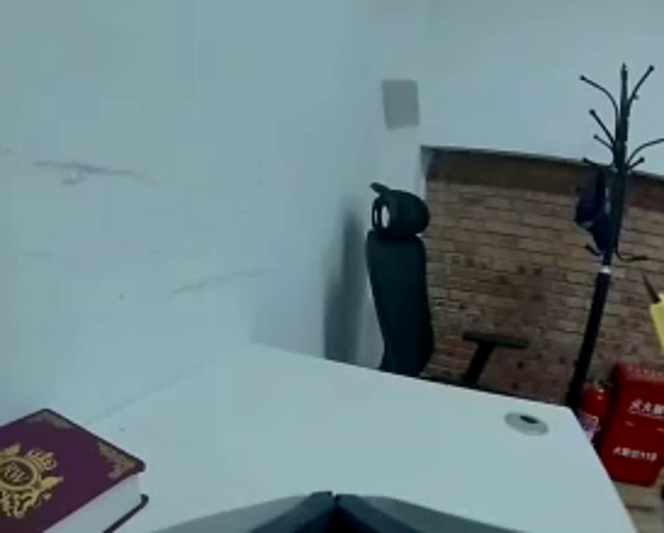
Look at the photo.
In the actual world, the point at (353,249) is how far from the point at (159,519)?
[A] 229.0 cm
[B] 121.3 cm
B
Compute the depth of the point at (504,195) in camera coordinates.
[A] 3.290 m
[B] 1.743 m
B
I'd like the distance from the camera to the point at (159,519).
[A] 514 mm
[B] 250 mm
B
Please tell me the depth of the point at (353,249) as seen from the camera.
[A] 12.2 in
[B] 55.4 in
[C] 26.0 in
B
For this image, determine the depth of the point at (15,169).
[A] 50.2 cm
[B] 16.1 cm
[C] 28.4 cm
C
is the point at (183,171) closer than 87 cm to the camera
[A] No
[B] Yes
B
